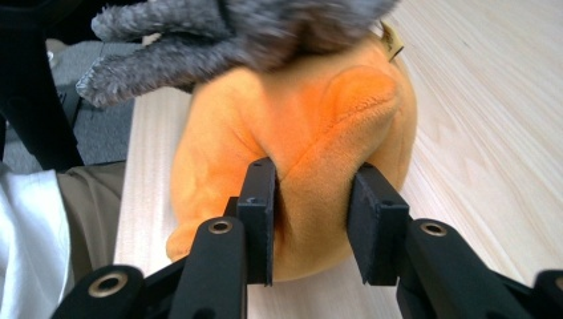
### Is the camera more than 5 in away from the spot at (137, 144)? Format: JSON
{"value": true}

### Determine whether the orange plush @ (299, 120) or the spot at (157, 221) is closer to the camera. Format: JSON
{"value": "orange plush @ (299, 120)"}

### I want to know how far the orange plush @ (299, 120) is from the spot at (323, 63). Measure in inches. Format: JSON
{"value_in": 0.9}

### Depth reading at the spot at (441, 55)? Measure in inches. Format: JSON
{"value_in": 11.8}

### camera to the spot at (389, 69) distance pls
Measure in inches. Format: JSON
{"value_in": 3.8}

